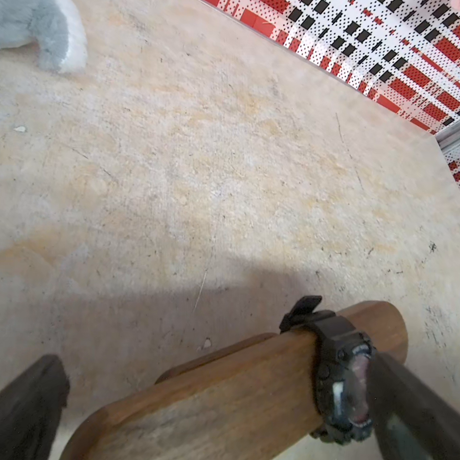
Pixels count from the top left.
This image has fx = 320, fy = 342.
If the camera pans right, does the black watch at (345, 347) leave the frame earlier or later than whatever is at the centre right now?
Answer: Later.
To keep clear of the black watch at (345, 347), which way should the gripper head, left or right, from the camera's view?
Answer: Left.
